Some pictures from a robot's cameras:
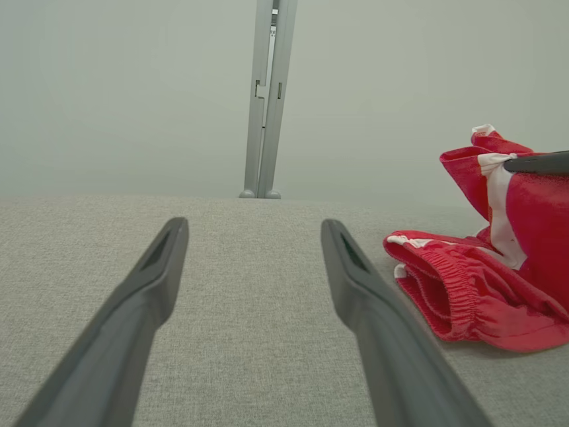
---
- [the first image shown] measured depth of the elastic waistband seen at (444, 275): 0.270 meters.
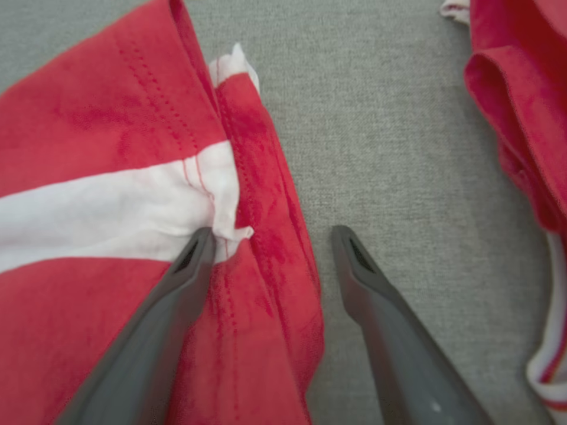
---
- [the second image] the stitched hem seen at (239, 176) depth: 0.102 meters.
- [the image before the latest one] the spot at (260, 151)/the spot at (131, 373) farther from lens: The spot at (260, 151).
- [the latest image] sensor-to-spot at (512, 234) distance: 0.101 meters.
